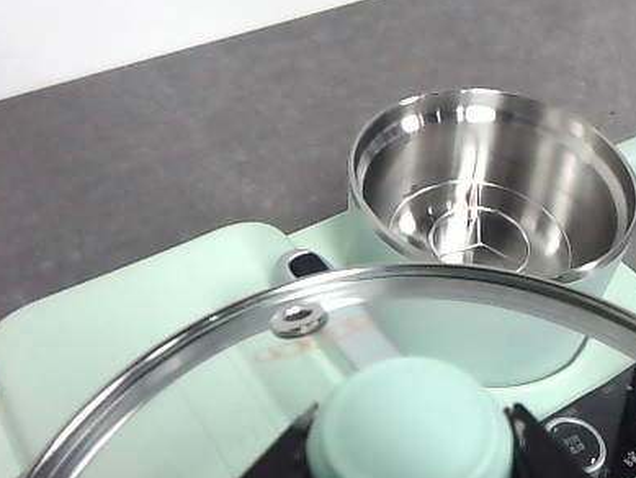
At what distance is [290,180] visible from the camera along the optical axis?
598mm

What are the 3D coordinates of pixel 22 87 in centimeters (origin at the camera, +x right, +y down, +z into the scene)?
(-25.0, -12.9, 67.7)

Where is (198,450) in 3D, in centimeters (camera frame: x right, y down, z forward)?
(-5.3, 9.5, 33.9)

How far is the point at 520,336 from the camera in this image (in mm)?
368

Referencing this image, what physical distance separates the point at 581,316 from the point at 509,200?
11.13 inches

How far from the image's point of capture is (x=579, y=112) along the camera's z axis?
0.670m

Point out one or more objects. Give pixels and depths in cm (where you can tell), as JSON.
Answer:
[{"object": "small steamer", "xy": [496, 182], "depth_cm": 44.9}, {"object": "glass lid", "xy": [368, 323]}]

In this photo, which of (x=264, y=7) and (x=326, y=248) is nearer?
(x=326, y=248)

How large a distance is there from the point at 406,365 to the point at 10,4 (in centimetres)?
61.2

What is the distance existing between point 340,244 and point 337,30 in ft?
1.188

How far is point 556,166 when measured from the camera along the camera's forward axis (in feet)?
1.397

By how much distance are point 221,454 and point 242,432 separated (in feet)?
0.044

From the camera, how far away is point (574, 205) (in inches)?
16.40

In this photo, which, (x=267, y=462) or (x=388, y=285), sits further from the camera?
(x=388, y=285)

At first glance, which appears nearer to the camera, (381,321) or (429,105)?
(381,321)

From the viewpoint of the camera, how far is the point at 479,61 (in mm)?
726

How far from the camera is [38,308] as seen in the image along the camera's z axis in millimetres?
398

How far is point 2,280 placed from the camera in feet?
1.732
